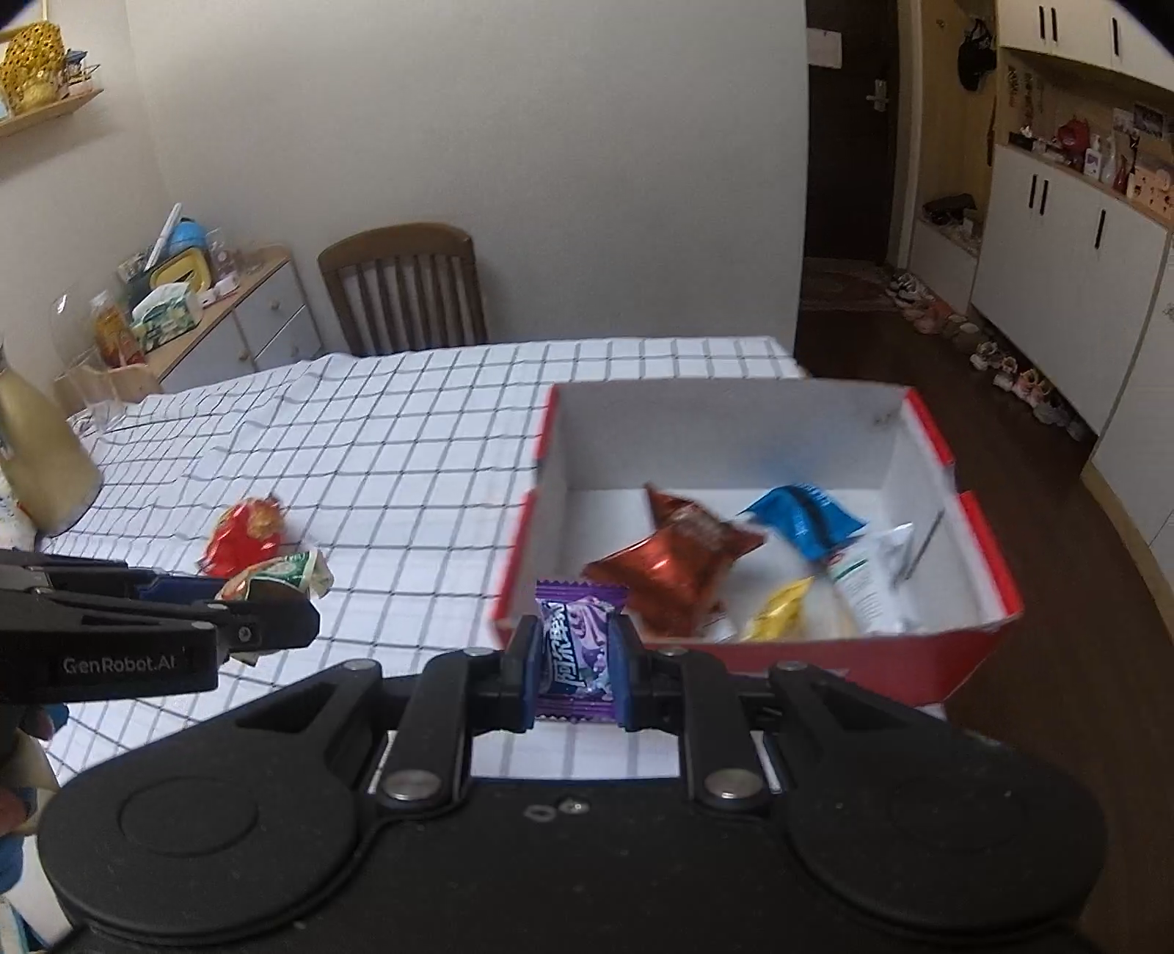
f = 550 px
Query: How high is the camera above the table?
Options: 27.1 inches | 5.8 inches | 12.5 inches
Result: 12.5 inches
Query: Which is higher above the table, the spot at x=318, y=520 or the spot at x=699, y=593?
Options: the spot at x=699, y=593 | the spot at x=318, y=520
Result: the spot at x=699, y=593
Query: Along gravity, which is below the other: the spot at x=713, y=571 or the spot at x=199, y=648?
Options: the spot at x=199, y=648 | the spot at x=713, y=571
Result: the spot at x=713, y=571
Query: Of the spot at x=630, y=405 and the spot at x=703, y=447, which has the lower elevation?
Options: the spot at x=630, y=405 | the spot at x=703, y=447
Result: the spot at x=703, y=447
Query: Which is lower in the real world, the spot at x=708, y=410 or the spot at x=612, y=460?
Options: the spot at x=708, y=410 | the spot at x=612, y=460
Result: the spot at x=612, y=460
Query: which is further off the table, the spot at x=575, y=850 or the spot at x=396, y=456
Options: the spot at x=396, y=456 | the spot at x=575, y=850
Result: the spot at x=575, y=850
